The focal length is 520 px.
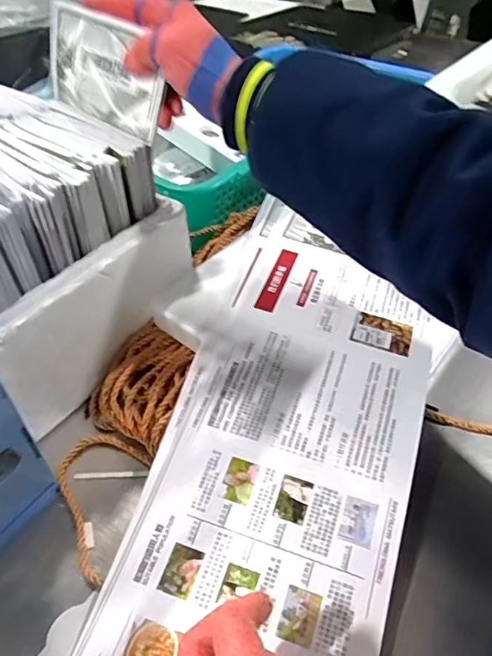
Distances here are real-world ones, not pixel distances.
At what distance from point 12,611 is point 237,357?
9.13 inches

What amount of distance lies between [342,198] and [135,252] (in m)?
0.172

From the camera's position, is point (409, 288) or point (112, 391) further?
point (112, 391)

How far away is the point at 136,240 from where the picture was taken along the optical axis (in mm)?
426

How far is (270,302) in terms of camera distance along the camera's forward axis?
0.459 m

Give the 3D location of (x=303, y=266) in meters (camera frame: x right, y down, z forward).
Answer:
(0.054, -0.058, 0.494)

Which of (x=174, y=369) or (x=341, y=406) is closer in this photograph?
(x=341, y=406)

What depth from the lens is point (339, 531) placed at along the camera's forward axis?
34.1cm

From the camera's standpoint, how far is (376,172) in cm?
32.9

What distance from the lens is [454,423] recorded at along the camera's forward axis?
42.6 cm

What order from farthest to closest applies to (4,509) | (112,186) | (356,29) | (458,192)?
1. (356,29)
2. (112,186)
3. (4,509)
4. (458,192)

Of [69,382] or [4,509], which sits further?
[69,382]

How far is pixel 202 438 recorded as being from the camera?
1.242ft

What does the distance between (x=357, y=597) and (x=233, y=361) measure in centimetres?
18.8

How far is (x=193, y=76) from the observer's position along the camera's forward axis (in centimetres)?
38.8

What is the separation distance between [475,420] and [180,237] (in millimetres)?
296

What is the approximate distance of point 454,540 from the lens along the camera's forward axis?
1.172ft

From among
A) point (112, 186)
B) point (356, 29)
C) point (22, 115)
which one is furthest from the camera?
point (356, 29)

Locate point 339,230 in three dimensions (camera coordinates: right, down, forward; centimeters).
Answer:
(6.8, -7.0, 38.0)

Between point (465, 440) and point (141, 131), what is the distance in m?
0.365

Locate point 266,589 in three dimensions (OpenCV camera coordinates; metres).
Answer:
(0.013, 0.164, 0.321)

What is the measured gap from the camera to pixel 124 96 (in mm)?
434

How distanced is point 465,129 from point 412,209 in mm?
53
